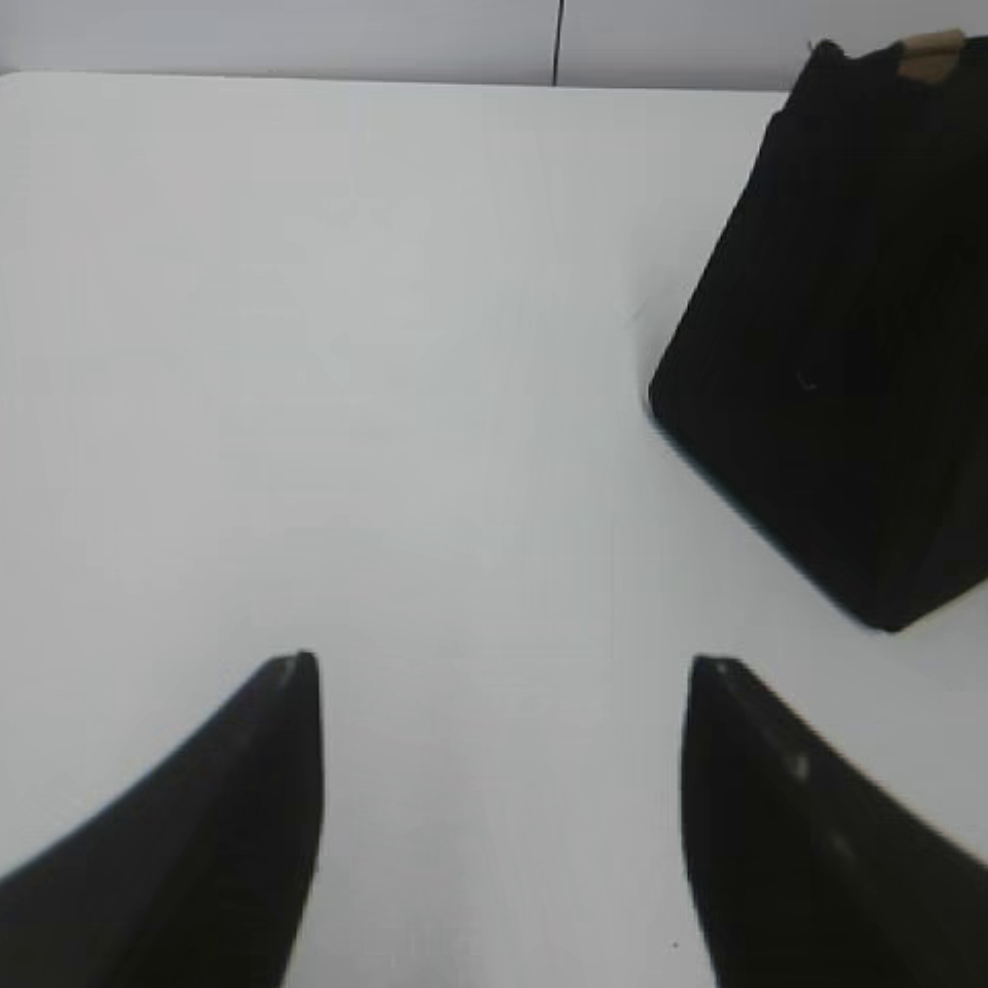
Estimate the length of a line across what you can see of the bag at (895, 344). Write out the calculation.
Actual size ~ 21.0 cm
Edge pixels: (895, 46), (895, 628)
Apparent size = 628 - 46 = 582 px
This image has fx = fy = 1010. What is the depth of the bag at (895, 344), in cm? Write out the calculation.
Distance = focal length * actual size / apparent size = 1010 * 21.0 / 582 = 36.4 cm
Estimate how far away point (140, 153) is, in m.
0.617
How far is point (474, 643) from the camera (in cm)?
39.0
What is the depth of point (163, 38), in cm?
67.7
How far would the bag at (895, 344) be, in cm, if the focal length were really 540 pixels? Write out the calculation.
Distance = focal length * actual size / apparent size = 540 * 21.0 / 582 = 19.5 cm
